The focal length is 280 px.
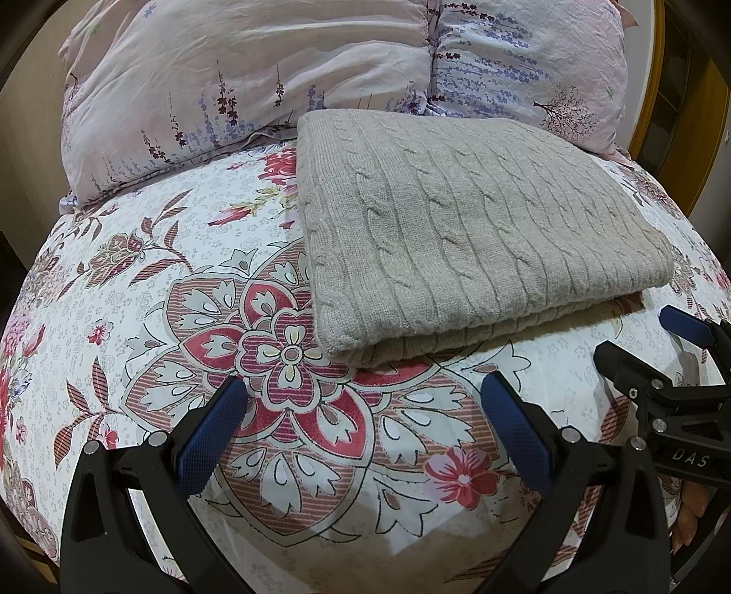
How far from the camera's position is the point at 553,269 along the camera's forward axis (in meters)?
0.101

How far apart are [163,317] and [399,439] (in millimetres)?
142

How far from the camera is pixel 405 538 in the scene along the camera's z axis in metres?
0.073

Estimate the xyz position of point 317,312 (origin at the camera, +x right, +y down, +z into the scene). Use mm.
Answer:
(-16, 5, 98)

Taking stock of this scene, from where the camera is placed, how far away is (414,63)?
0.777 ft

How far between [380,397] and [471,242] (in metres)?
0.074

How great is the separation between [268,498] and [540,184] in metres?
0.204

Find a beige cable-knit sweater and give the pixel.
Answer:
(462,229)

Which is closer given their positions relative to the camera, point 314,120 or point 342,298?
point 342,298

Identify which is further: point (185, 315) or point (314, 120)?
point (314, 120)

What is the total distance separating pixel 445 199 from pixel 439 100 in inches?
11.33

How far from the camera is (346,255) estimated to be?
10.5cm

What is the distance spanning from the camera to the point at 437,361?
0.118 m

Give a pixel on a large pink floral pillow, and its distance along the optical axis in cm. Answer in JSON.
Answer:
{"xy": [320, 69], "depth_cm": 21.3}

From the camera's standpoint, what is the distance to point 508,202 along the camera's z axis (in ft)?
0.392

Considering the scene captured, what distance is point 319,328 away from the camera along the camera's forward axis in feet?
0.314

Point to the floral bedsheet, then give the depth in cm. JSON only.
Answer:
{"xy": [183, 320], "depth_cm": 13.2}

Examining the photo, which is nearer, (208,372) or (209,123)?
(208,372)

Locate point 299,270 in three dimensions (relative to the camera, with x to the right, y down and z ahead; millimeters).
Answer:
(-35, -15, 151)

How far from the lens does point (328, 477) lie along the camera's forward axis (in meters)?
0.089
